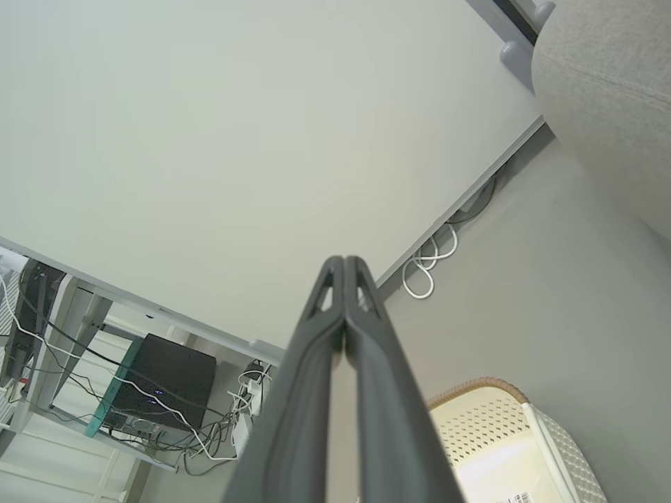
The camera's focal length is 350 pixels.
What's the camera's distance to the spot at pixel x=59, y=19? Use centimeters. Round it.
Approx. 55 cm.
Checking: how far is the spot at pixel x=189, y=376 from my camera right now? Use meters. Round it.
Approx. 2.13 m.
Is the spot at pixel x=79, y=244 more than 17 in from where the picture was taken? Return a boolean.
True
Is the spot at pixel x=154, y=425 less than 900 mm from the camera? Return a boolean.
False
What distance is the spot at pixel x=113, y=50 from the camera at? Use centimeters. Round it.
Approx. 58 cm.
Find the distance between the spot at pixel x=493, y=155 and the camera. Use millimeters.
Approx. 719 mm.
